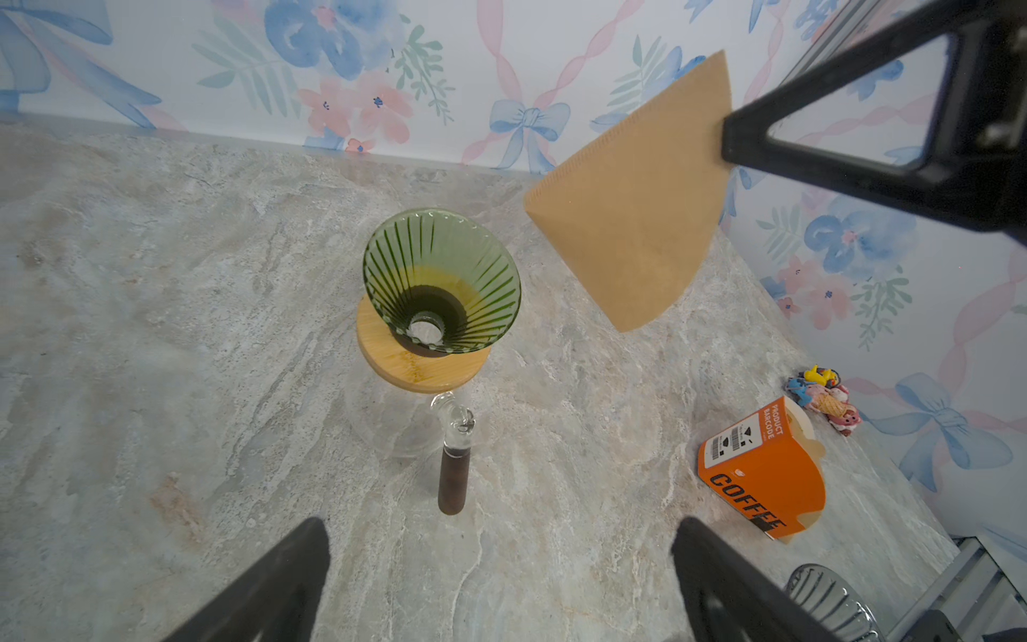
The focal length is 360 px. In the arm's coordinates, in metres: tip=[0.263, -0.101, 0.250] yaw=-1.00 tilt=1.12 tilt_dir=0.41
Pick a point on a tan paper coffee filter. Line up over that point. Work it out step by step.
Tan paper coffee filter: pixel (626, 208)
Spot straight below the gripper: (401, 586)
Offset right in the picture ≈ 0.056 m
Offset up in the picture ≈ 0.128 m
Picture right, in the arm's axes = (cos(yaw), sin(yaw)) = (cos(-1.00), sin(-1.00)) = (0.540, -0.841)
Picture up, in the arm's axes = (-sin(yaw), cos(yaw)) = (0.841, 0.540)
Move = offset right × picture right + offset up × picture up = 0.056 × (0.540, -0.841) + 0.128 × (0.841, 0.540) = (0.138, 0.022) m
Goal = tip + move = (0.263, -0.101) + (0.138, 0.022) = (0.401, -0.079) m
Length of the move = √(0.138² + 0.022²) = 0.140 m
Lined up to begin with (within 0.02 m)? 0.140 ≥ 0.02, so no
